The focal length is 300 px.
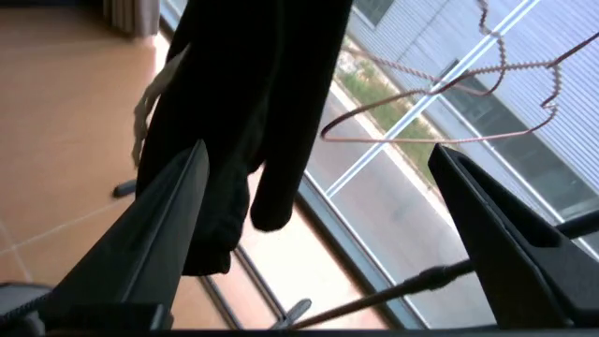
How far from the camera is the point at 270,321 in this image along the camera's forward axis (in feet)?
3.263
